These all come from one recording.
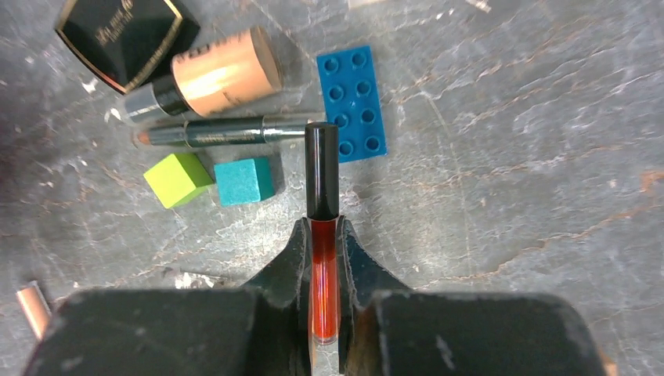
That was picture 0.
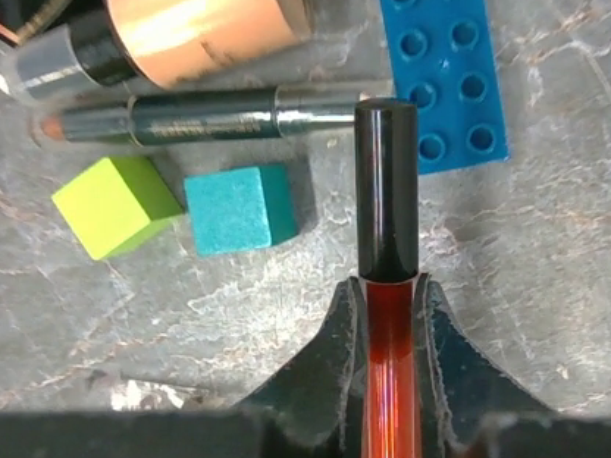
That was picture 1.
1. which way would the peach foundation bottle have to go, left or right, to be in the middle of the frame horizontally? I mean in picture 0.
right
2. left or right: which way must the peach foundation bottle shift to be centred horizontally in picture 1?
right
